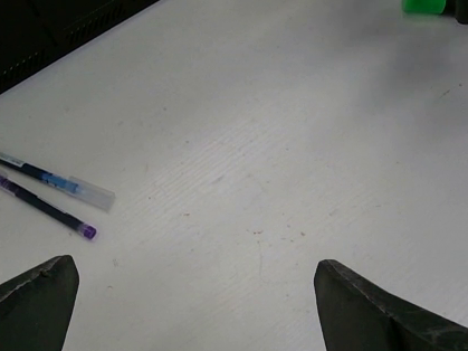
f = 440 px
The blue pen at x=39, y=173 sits 26 cm from the gripper's fingertips.
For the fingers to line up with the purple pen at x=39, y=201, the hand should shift 13 cm left.
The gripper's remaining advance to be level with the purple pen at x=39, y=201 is 15 cm.
